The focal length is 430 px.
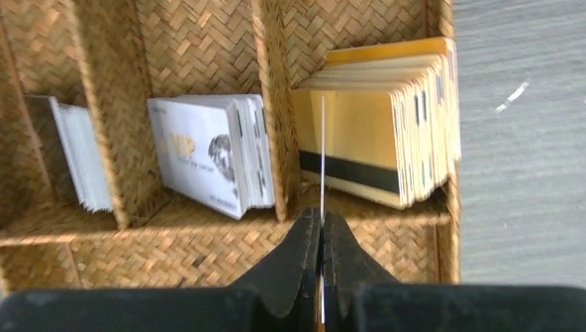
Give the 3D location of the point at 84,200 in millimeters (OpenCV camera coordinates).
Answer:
(-107, 18, 229)

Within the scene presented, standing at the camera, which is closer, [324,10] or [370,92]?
[370,92]

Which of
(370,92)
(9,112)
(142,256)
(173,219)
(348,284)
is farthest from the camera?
(142,256)

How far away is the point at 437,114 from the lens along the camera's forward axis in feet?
0.614

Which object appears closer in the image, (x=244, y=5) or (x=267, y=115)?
(x=267, y=115)

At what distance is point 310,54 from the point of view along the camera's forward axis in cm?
24.8

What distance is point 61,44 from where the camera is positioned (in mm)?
268

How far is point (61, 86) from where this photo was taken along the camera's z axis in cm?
27.2

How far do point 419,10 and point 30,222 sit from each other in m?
0.253

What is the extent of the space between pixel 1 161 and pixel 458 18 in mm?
274

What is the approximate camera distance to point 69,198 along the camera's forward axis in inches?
11.16

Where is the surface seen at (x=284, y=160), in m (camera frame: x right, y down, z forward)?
(-0.004, -0.003, 0.218)

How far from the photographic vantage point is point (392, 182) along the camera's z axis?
0.191 m

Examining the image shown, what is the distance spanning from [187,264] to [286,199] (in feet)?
0.396

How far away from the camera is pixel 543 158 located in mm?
245

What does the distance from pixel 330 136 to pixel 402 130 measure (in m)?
0.047

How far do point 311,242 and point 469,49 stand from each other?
0.179m

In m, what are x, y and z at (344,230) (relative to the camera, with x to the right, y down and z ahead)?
(0.015, 0.018, 0.117)

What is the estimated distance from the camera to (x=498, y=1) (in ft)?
0.739

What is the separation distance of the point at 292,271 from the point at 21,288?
24.9cm

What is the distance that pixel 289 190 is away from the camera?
222 mm

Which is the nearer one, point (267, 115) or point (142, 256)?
point (267, 115)

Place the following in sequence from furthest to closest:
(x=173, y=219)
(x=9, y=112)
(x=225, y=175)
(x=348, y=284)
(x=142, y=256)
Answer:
(x=142, y=256) → (x=9, y=112) → (x=173, y=219) → (x=225, y=175) → (x=348, y=284)
